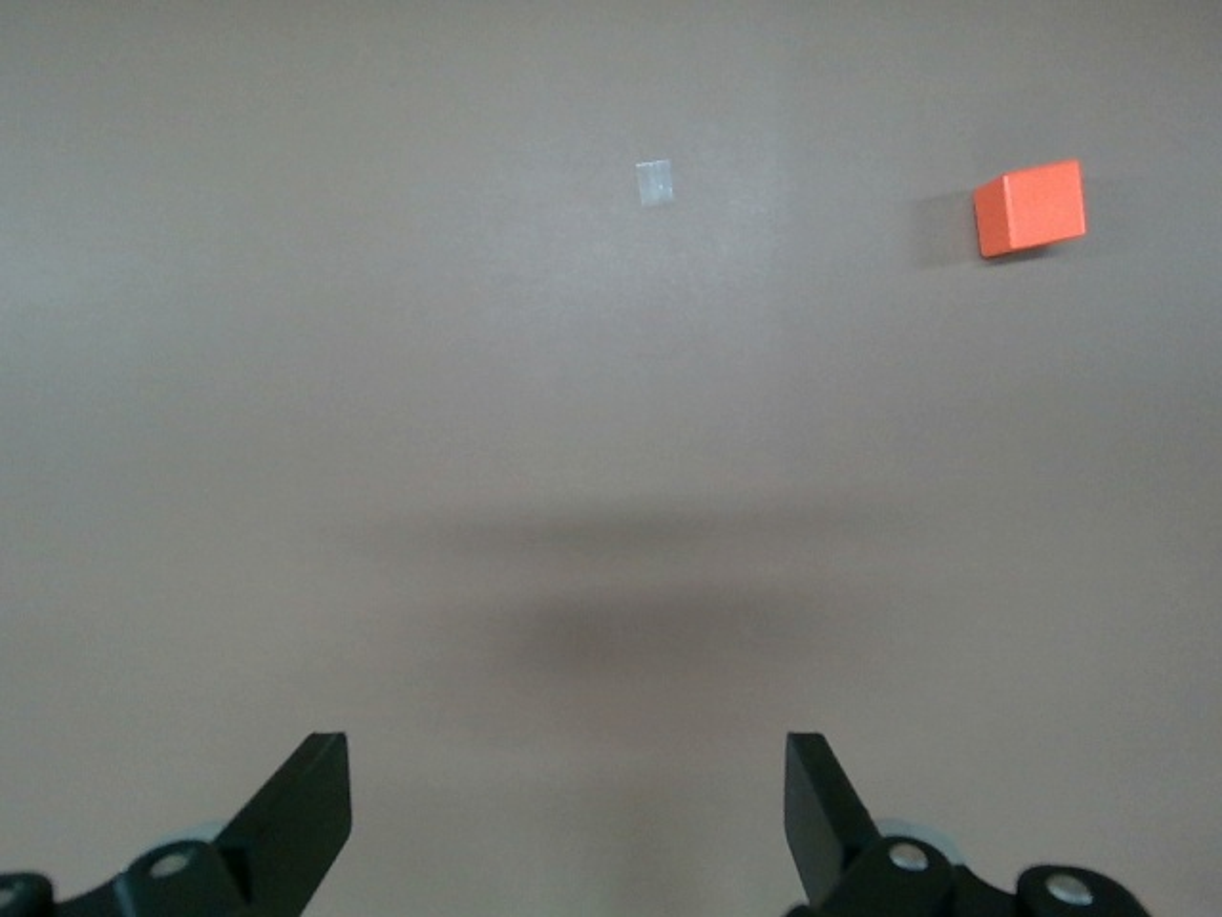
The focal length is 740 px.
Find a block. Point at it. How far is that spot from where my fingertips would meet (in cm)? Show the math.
Where the fingertips would meet: at (570, 746), depth ~ 16.4 cm
Block: at (1028, 209), depth ~ 48.8 cm
Forward = object depth - fingertip depth = 48.8 - 16.4 = 32.4 cm
Right of the fingertips ~ 28.4 cm
Down from the fingertips ~ -23.4 cm
Distance = sqrt(forward**2 + right**2 + down**2) = sqrt(32.4**2 + 28.4**2 + (-23.4)**2) = 49.0 cm
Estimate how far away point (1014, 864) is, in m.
0.602
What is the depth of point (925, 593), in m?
0.573
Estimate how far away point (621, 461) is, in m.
0.570
